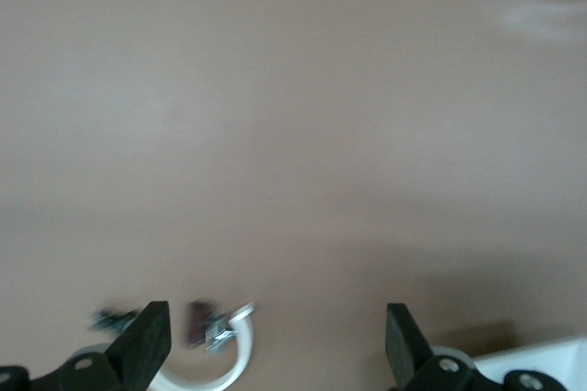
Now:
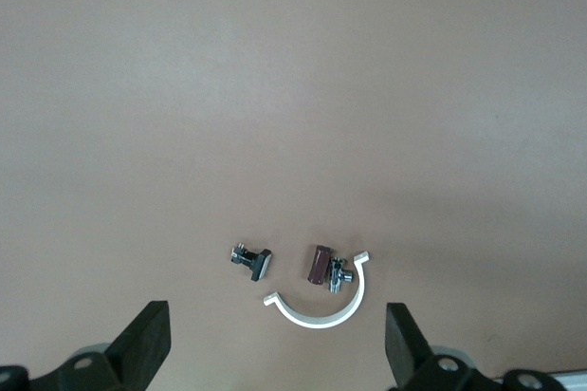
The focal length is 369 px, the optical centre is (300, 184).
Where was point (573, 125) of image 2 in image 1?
[456, 152]
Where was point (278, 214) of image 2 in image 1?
[145, 268]
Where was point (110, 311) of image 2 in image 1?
out of view
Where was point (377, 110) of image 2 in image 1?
[248, 145]
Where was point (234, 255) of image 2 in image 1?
[94, 320]
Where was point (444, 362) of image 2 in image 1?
on the gripper
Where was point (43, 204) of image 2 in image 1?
out of view
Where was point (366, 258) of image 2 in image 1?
[250, 311]
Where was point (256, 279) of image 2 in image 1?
hidden
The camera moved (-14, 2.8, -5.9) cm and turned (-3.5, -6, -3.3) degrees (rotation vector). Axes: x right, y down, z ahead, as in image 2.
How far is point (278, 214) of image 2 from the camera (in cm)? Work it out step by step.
Same point in image 1: (145, 268)
Lens distortion: small
With the camera's turn undone = (145, 268) rotated by (3.5, 6, 3.3) degrees = (186, 234)
Parallax in x = 186 - 278 = -92 px
Pixels from centre = 186 - 300 = -114 px
Depth = (focal length · move right - pixels from centre · move ahead) / parallax = (369 · (-14) - (-114) · (-5.9)) / (-92) = (-5166 - 672.6) / (-92) = -5838.6 / (-92) = 63.5 cm
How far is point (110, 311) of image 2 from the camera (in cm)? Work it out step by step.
Same point in image 1: out of view, so can't triangulate
Estimated depth ≈ 68.1 cm
